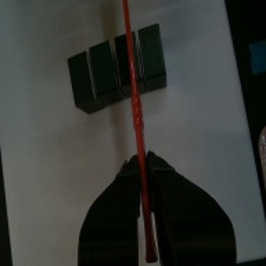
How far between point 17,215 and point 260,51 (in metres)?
0.297

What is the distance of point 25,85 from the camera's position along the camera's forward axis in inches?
10.08

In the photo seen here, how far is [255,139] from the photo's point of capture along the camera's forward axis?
215mm

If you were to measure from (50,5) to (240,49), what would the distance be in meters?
0.216

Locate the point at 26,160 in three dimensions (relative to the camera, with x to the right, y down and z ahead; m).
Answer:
(-0.123, 0.023, 0.249)

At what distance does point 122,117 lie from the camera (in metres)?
0.236

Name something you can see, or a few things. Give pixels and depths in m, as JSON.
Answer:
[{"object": "roll", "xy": [121, 68], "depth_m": 0.197}]

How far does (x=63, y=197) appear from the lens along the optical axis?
0.239m

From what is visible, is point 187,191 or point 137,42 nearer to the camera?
point 187,191

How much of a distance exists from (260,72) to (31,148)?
257 millimetres

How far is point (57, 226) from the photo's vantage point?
238 millimetres

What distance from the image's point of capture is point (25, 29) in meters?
0.261

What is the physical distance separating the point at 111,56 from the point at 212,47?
0.352 feet

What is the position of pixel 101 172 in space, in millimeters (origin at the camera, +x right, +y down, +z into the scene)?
(-34, 32, 235)

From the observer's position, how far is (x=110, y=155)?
0.772 feet

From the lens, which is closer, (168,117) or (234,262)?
(234,262)

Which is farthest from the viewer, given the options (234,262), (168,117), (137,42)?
(168,117)

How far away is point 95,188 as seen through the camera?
235mm
